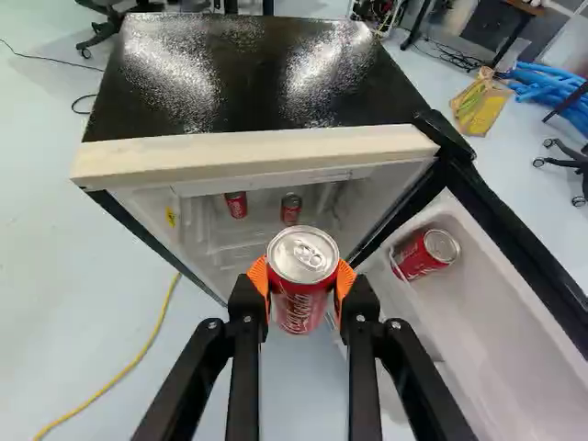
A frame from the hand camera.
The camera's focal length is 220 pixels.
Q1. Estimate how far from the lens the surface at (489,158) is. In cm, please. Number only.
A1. 167.1

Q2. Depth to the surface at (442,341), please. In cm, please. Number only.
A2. 35.0

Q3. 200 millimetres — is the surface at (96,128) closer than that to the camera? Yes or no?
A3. no

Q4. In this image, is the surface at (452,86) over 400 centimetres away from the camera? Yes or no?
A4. no

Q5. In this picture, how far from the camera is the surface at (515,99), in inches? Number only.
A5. 87.1

